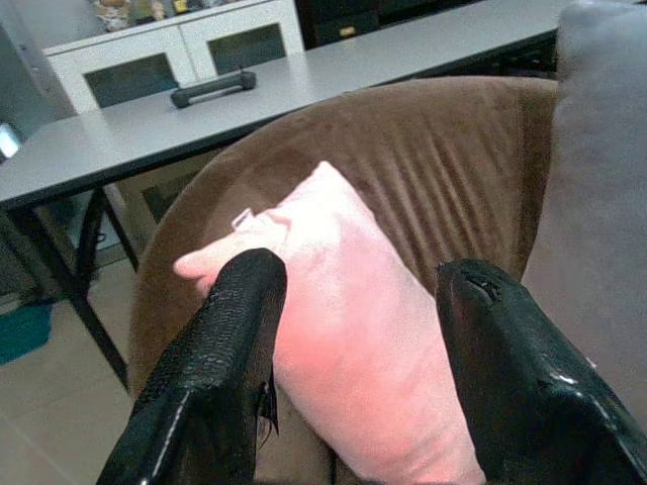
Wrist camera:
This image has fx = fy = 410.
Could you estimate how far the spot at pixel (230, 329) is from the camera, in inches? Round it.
3 in

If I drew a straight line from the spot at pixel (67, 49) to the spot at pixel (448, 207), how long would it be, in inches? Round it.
44 in

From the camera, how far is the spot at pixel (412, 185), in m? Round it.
0.65 m

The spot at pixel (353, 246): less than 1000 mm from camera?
yes

